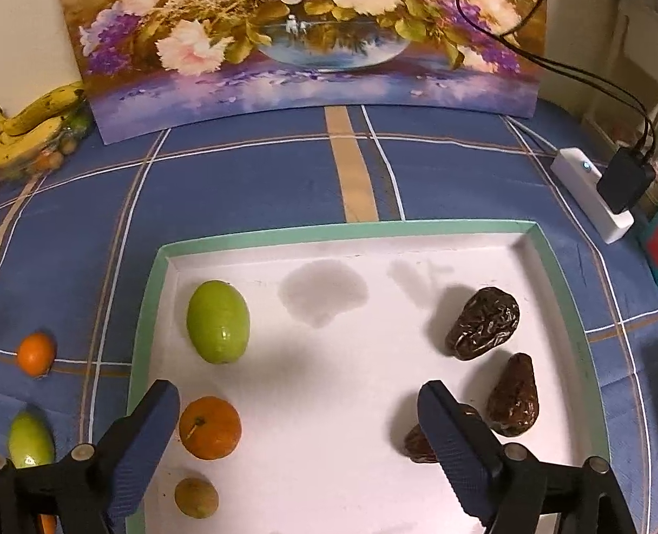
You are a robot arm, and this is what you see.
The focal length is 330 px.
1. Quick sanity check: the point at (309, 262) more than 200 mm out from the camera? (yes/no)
Yes
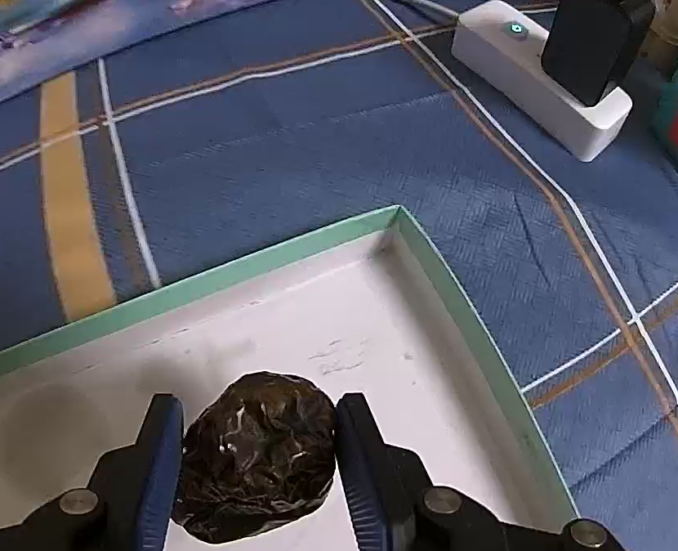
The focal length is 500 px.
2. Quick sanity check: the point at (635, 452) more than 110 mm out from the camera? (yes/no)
Yes
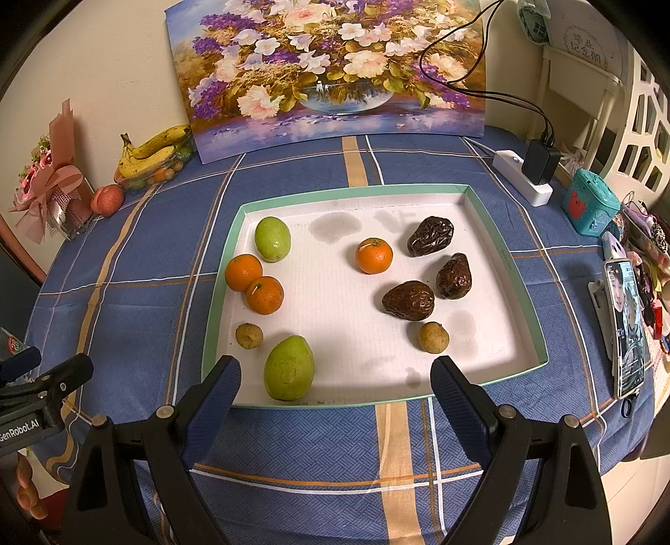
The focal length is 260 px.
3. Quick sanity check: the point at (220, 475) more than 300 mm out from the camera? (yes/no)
No
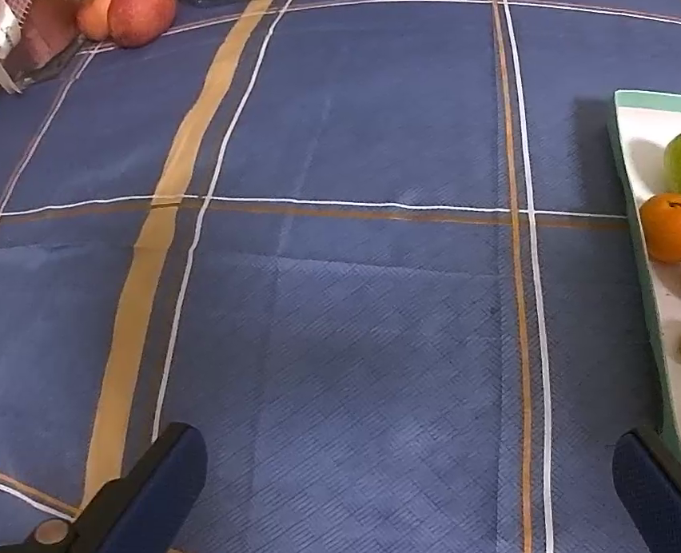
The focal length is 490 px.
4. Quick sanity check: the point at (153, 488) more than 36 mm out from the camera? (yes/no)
Yes
